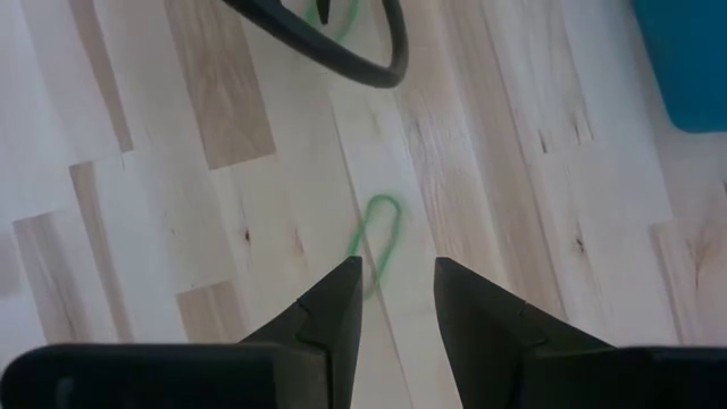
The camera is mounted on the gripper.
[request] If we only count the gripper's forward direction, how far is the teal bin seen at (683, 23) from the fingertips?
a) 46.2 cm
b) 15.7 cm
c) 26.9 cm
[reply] b)
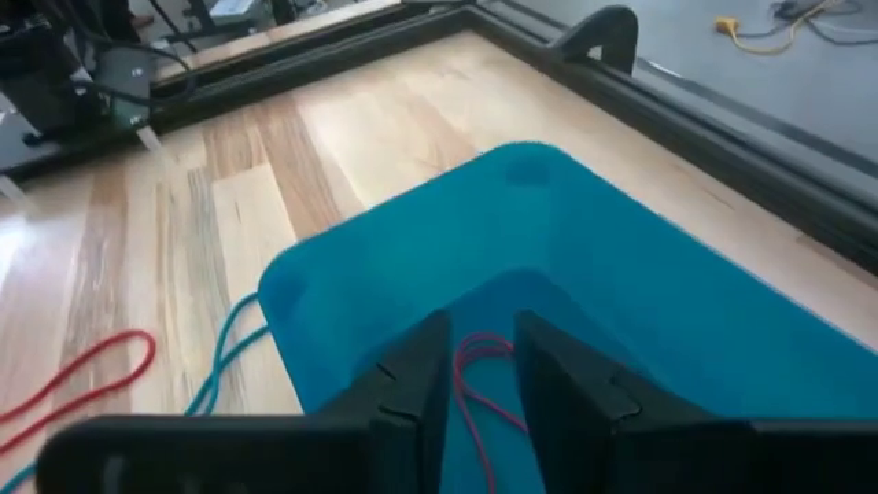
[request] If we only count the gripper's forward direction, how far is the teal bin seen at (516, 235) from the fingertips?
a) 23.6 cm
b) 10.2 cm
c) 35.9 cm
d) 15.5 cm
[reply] b)
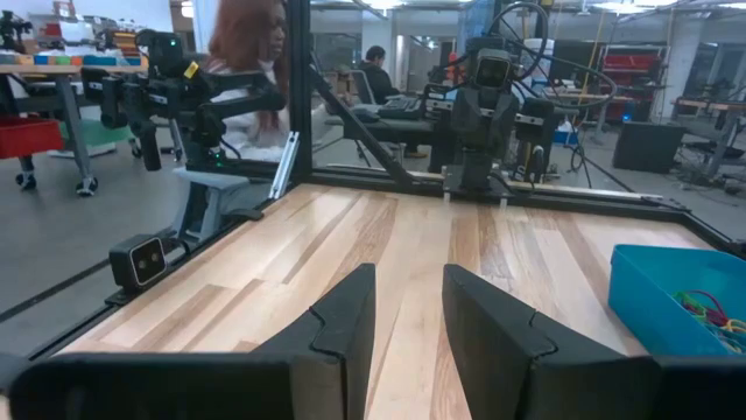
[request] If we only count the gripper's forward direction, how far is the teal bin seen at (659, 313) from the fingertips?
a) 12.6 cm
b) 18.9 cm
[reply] b)
